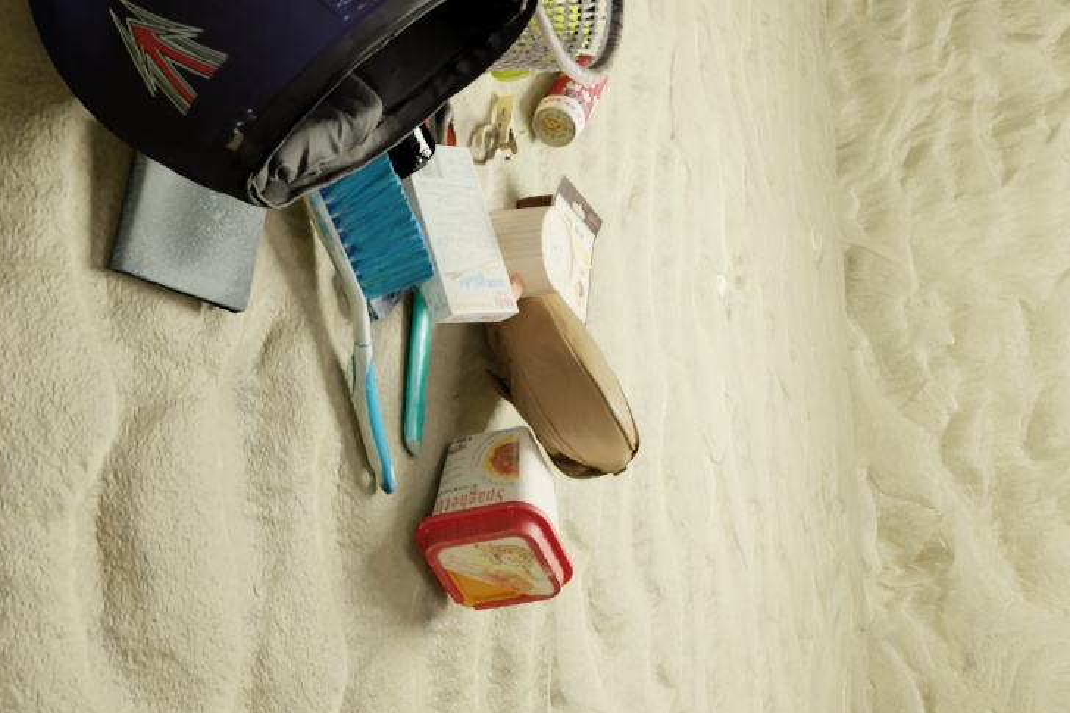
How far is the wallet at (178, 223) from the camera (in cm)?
87.4
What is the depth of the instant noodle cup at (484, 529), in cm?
115.8
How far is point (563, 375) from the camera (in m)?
1.20
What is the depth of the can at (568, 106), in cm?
147.6
